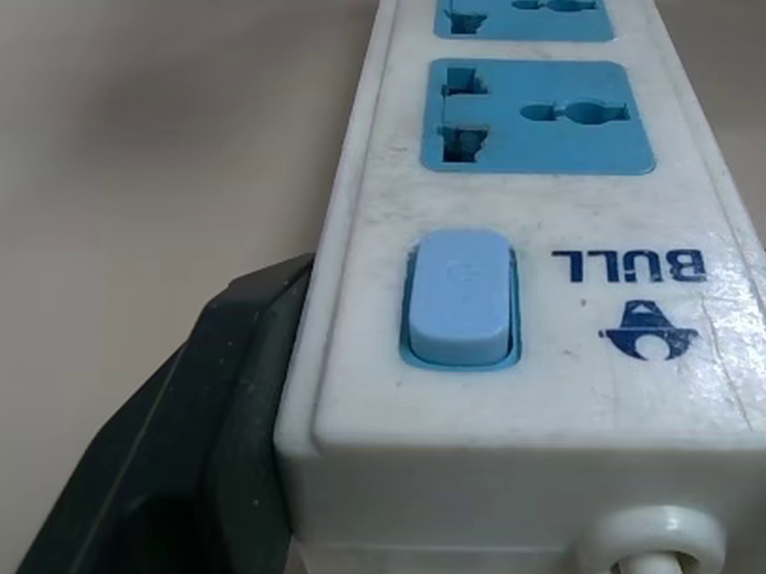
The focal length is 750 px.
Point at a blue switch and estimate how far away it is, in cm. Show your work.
Location: (459, 304)
Opposite edges: (410, 297), (512, 297)
Size in the image = 512 - 410 = 102 px
True size ≈ 1.1 cm
Distance = focal length × true size / size in the image = 750 × 1.1 / 102 = 8.1 cm
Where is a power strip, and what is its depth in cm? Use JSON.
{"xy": [551, 382], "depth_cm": 7.5}
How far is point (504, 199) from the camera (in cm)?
9.9
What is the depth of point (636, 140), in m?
0.110
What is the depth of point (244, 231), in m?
0.146
